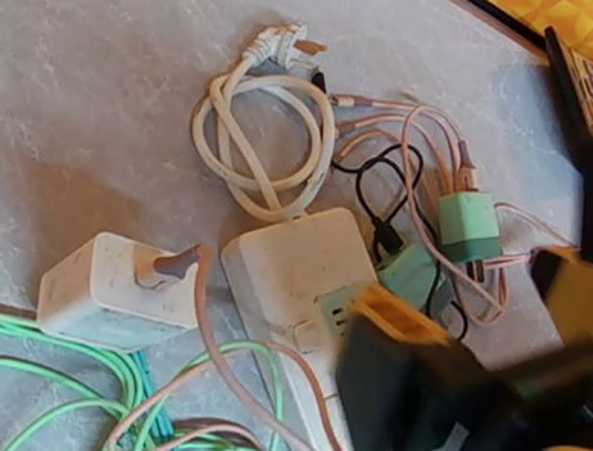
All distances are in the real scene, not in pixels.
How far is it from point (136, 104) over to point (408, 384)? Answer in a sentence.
The distance separating point (136, 104) and point (408, 384) is roughly 231 millimeters.
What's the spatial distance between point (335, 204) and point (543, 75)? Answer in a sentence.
From point (335, 204) to point (543, 75) it is 325 millimeters.
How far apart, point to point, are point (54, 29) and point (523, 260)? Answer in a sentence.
Between point (54, 29) and point (523, 260), the distance is 366 millimeters.
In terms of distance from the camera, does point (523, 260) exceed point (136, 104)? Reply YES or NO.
YES.
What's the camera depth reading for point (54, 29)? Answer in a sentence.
Point (54, 29) is at a depth of 342 millimeters.
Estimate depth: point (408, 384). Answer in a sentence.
The estimated depth of point (408, 384) from the camera is 206 millimeters.
